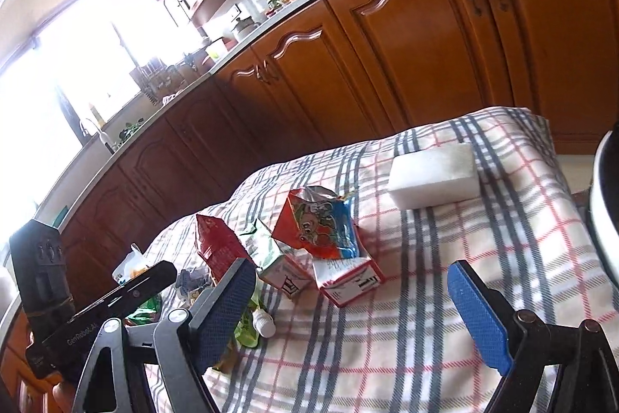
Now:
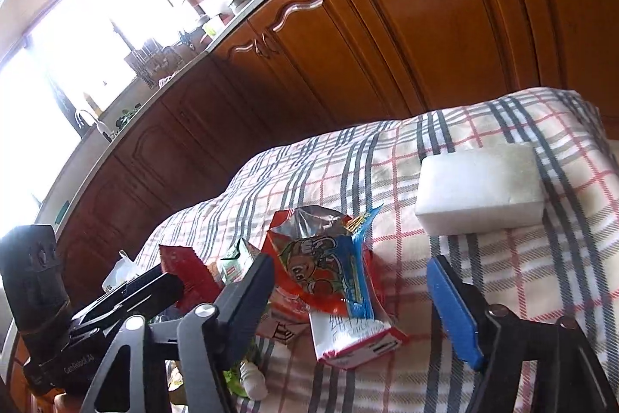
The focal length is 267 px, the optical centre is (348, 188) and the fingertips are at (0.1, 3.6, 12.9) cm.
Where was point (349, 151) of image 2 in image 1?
[342, 160]
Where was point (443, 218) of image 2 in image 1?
[407, 194]
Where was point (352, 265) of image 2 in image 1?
[344, 222]
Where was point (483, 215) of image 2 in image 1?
[435, 189]
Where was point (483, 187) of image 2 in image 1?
[434, 171]
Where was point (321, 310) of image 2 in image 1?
[321, 258]
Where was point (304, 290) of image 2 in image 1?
[309, 242]
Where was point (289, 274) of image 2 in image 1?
[300, 230]
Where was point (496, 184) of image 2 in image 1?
[443, 169]
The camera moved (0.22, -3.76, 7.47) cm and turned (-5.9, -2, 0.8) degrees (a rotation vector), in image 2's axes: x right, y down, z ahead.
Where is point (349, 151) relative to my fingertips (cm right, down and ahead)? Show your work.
In image 1: (342, 160)
Lens distortion: small
Corrected for the turn = (342, 160) rotated by (5.9, 2, -0.8) degrees = (351, 132)
Parallax in y = 132 - 151 = -19 px
Pixels from centre = 132 - 188 = -56 px
Depth = (focal length · move down - pixels from centre · move ahead) / parallax = (267 · (-3.76) - (-56) · 7.47) / (-19) = (-1003.92 - (-418.32)) / (-19) = -585.6 / (-19) = 30.8 cm
Right of the camera = (x - centre x) · depth / focal length = (349 - 348) · 30.8 / 267 = 0.1 cm
Down from the camera = (y - centre y) · depth / focal length = (151 - 188) · 30.8 / 267 = -4.3 cm
From the fingertips = (right, down, depth) - fingertips = (0.1, -4.3, 30.8) - (0.1, 3.6, 12.9) = (0.0, -7.9, 17.9) cm
Between the fingers? no
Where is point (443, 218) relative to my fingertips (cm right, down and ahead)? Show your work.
In image 1: (407, 194)
Lens distortion: small
Corrected for the turn = (407, 194) rotated by (5.9, 2, -0.8) degrees = (417, 165)
Parallax in y = 165 - 218 = -53 px
Pixels from centre = 165 - 188 = -23 px
Depth = (focal length · move down - pixels from centre · move ahead) / parallax = (267 · (-3.76) - (-23) · 7.47) / (-53) = (-1003.92 - (-171.81)) / (-53) = -832.11 / (-53) = 15.7 cm
Right of the camera ≈ 5.8 cm
Down from the camera ≈ 1.9 cm
From the fingertips = (right, down, depth) - fingertips = (5.8, 1.9, 15.7) - (0.1, 3.6, 12.9) = (5.7, -1.7, 2.8) cm
Between the fingers? no
